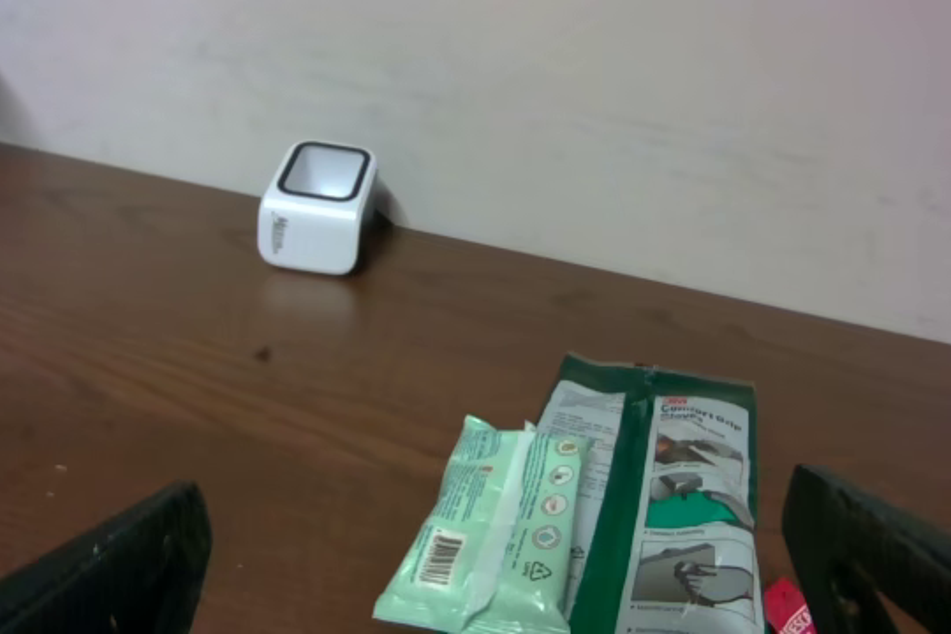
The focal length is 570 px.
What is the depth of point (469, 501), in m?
0.286
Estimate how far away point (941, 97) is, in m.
0.488
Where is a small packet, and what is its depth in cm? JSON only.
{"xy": [479, 582], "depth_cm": 24.6}
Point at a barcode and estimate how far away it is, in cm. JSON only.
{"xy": [444, 548], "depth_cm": 26.3}
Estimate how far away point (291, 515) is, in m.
0.293
